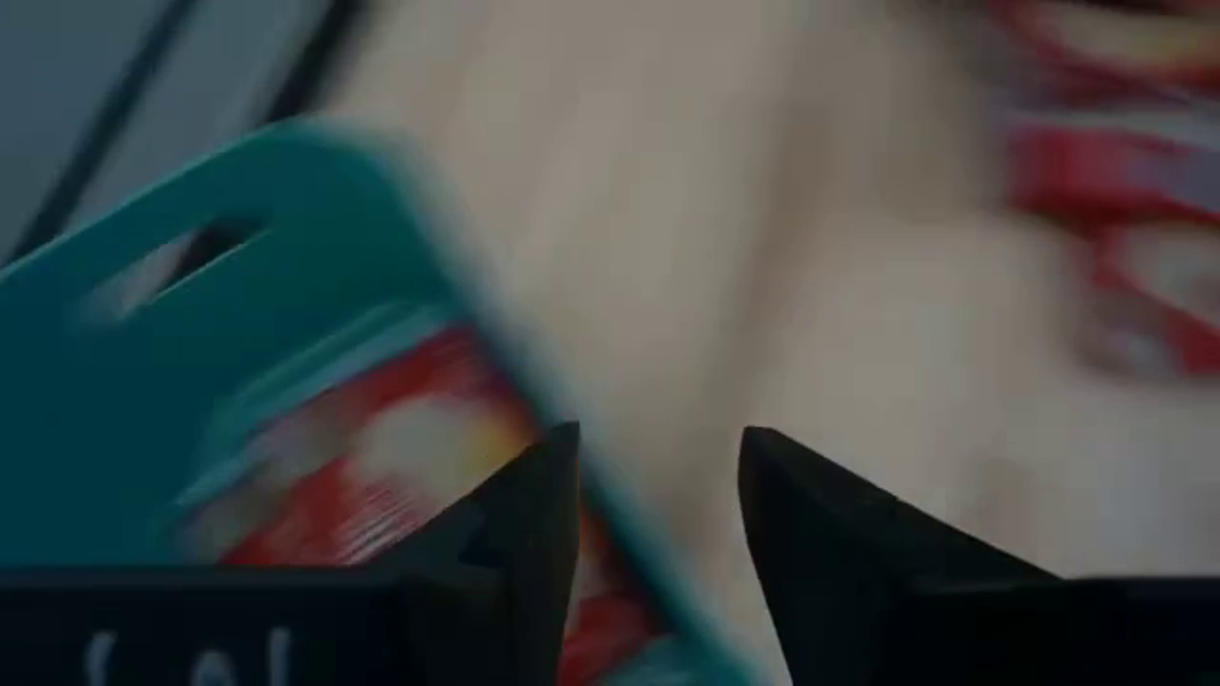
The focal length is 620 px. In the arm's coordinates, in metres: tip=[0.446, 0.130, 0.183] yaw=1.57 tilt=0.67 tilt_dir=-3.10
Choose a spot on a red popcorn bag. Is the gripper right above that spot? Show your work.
Red popcorn bag: at (391, 458)
Going straight down, the gripper lands at: (653, 514)
Offset right in the picture ≈ -0.114 m
Offset up in the picture ≈ 0.024 m
Picture right, in the arm's axes = (cos(yaw), sin(yaw)) = (cos(1.57), sin(1.57)) = (0.001, 1.000)
Picture up, in the arm's axes = (-sin(yaw), cos(yaw)) = (-1.000, 0.001)
Move = offset right × picture right + offset up × picture up = -0.114 × (0.001, 1.000) + 0.024 × (-1.000, 0.001) = (-0.024, -0.114) m
Target = tip + move = (0.446, 0.130) + (-0.024, -0.114) = (0.422, 0.016) m
Distance to move = √((-0.024)² + (-0.114)²) = 0.116 m
Lined up (within 0.02 m)? 0.116 ≥ 0.02, so no
